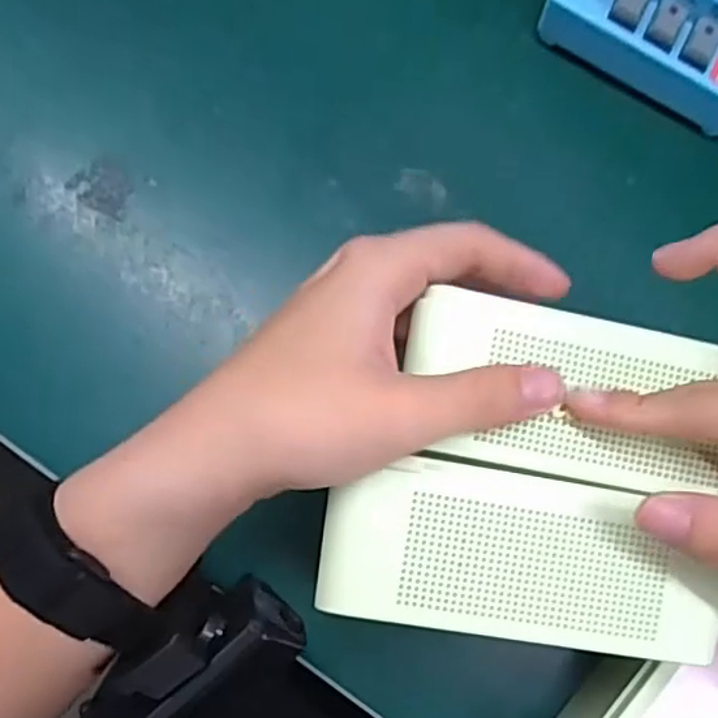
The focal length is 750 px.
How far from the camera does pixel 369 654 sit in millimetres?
329

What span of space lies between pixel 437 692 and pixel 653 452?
160 millimetres

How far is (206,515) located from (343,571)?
0.046 m

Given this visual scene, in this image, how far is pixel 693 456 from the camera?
24.3cm

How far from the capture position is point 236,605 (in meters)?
0.248

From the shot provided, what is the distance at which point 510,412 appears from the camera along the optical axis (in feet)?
0.766

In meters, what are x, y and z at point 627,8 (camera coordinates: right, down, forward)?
(0.118, -0.145, 0.365)

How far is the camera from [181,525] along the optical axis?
0.764 feet

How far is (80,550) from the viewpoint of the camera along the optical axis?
0.226m

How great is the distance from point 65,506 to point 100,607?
33mm

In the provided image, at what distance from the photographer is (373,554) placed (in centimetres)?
23.5

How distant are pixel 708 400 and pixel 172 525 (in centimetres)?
16.5

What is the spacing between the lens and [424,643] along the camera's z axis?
1.088 ft

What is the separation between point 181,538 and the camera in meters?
0.237

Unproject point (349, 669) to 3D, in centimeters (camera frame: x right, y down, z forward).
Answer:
(-0.5, 14.4, 32.6)

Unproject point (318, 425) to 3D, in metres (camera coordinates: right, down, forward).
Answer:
(-0.012, 0.022, 0.226)
